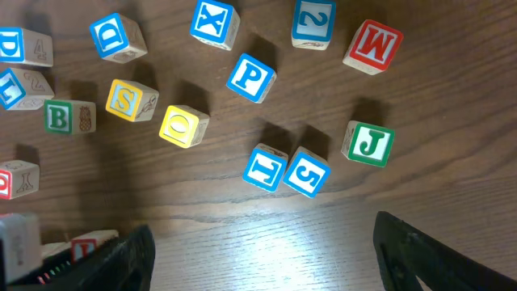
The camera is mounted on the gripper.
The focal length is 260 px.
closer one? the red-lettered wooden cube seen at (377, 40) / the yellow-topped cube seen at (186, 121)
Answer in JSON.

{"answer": "red-lettered wooden cube"}

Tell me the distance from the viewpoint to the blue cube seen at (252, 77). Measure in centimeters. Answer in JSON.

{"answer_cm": 21.0}

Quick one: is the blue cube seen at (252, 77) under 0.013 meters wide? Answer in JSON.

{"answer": false}

